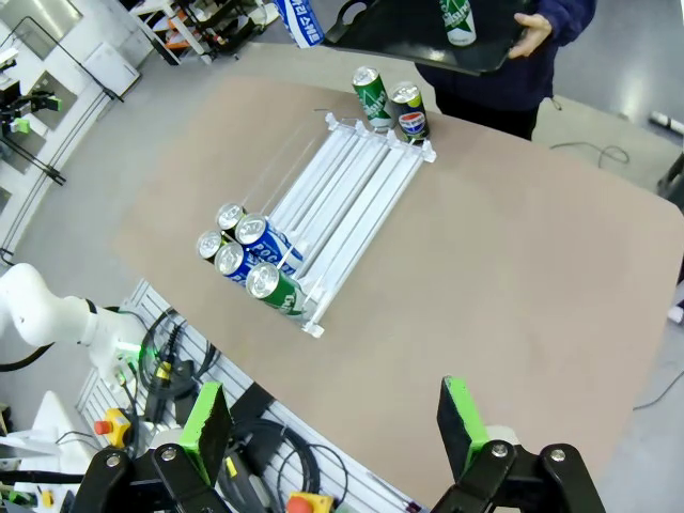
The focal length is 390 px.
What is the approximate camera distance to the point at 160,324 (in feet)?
3.06

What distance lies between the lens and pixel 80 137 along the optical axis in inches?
130.97

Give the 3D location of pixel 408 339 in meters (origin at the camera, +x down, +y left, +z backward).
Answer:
(0.108, -0.097, -0.563)

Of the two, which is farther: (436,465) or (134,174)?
(134,174)

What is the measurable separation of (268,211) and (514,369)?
1.724 feet

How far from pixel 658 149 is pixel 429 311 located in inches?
64.96

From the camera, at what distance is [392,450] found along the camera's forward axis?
1.671 feet

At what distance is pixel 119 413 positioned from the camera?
2.729 ft

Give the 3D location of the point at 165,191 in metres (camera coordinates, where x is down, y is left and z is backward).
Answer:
(-0.190, 0.455, -0.914)

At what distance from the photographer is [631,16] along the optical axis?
161.3 centimetres

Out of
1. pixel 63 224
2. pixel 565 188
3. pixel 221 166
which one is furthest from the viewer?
pixel 63 224

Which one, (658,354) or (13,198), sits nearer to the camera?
(658,354)

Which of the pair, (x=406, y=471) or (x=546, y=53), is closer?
(x=406, y=471)

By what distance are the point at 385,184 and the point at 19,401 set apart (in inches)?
132.21

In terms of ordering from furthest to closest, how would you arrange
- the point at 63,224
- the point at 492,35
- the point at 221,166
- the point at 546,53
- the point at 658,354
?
the point at 63,224
the point at 658,354
the point at 221,166
the point at 546,53
the point at 492,35

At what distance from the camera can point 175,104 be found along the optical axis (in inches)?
107.08

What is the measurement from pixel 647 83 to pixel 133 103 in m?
4.01

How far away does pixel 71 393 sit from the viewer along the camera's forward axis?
6.575 feet

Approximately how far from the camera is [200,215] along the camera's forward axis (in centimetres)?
82.4

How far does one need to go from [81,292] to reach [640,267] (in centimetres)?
297.1

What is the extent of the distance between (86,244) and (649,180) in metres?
3.52

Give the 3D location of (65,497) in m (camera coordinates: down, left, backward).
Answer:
(0.656, 0.787, -0.754)

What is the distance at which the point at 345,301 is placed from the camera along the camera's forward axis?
621mm
